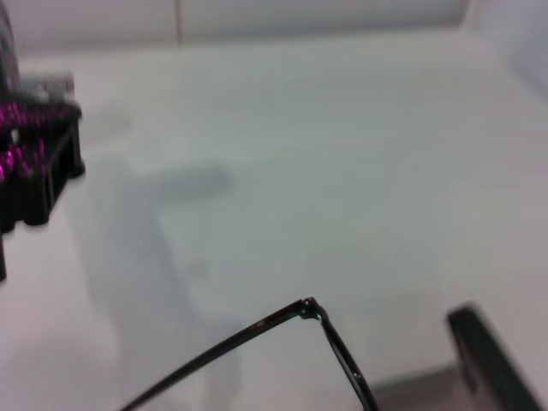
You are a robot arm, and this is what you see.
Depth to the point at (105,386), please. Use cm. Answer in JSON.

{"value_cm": 35}

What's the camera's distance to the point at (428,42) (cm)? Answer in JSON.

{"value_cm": 77}

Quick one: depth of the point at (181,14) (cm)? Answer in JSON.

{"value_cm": 71}

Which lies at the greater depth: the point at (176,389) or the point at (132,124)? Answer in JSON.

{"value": "point at (132,124)"}

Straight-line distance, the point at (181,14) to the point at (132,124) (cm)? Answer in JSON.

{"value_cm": 22}

